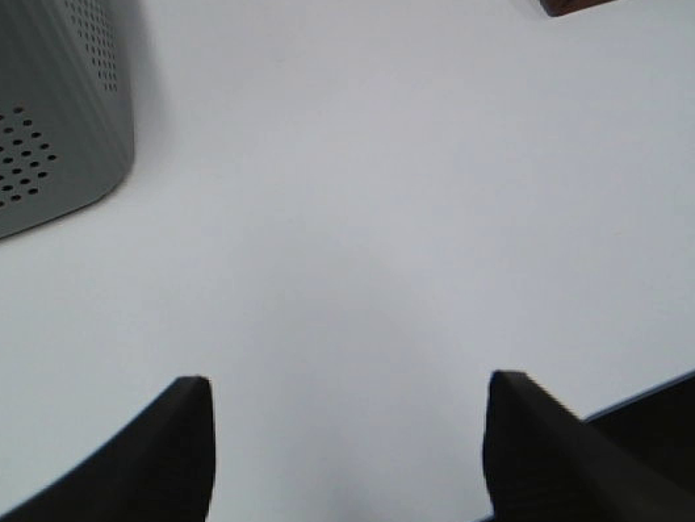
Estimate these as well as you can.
Q1. Are the camera and the spot at (561, 346) separated by more than 600 millimeters?
A1. Nope

Q2. Are the camera and the spot at (602, 280) separated by more than 860 millimeters?
A2. Nope

Q3. Are the camera and the spot at (498, 255) separated by more than 200 millimeters?
A3. Yep

Q4. Are the camera and the spot at (480, 284) separated by more than 200 millimeters?
A4. Yep

